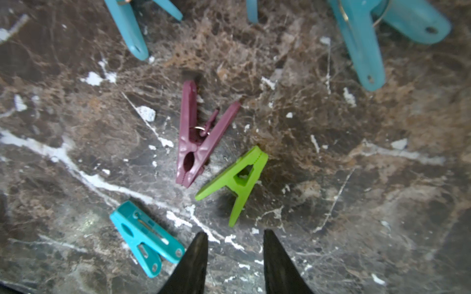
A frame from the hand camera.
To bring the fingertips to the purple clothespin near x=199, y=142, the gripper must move 2.1 centimetres to the left, 4.8 centimetres up and 2.1 centimetres forward.
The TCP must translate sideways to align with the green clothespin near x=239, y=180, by 0.2 centimetres to the right.
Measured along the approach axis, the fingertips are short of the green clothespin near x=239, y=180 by 1.5 centimetres.
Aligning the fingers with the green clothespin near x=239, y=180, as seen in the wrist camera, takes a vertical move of 2.8 centimetres up.
